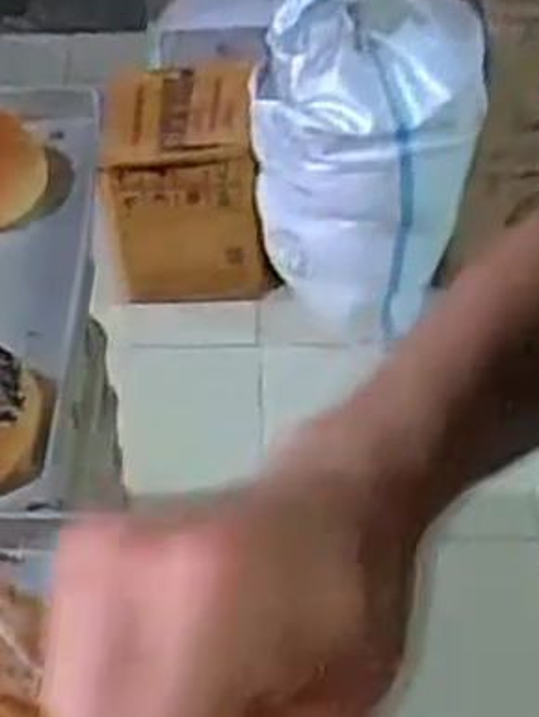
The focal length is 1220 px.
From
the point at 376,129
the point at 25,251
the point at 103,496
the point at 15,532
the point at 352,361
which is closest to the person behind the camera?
the point at 15,532

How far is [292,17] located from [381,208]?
301mm

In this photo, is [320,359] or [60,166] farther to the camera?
[320,359]

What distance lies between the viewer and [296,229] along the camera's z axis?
184.1 centimetres

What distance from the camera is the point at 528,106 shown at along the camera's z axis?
1867 mm

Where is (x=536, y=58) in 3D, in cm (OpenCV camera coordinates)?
(37.6, -42.4, 180.6)

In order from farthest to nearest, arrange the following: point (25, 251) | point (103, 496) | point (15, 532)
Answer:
point (103, 496) → point (25, 251) → point (15, 532)

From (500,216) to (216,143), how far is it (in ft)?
1.512

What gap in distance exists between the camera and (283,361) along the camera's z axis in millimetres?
2031

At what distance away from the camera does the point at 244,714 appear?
0.853ft

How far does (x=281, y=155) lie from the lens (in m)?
1.777

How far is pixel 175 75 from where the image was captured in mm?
2003

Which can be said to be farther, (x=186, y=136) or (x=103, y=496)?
(x=186, y=136)

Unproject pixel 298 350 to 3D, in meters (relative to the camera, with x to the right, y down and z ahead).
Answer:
(0.046, -0.012, 2.033)

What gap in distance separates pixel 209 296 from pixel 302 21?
1.785 ft

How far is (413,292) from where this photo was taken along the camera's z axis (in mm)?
1949

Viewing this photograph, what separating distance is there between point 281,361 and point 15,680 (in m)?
1.445

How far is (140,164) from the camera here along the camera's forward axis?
191.8 cm

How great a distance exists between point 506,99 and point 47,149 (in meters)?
1.023

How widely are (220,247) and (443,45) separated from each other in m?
0.488

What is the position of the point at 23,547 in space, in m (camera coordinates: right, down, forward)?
(-0.145, 0.111, 0.706)

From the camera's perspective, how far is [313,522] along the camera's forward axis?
0.952 feet

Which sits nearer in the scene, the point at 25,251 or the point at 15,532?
the point at 15,532
